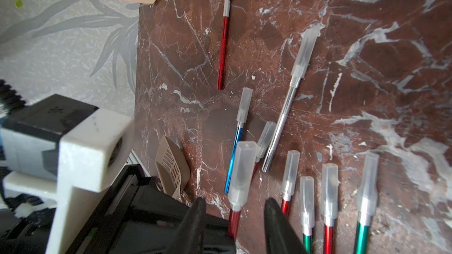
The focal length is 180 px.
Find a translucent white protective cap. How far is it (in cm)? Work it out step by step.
Position in the image: (247, 146)
Edges: (231, 174), (251, 177)
Size in pixels = sqrt((251 - 231)^2 + (177 - 174)^2) = 20 px
True size ≈ 1.2 cm
Depth = focal length * true size / size in pixels = 180 * 1.2 / 20 = 10.8 cm
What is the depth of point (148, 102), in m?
0.493
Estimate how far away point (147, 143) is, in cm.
50.7
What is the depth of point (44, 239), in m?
0.130
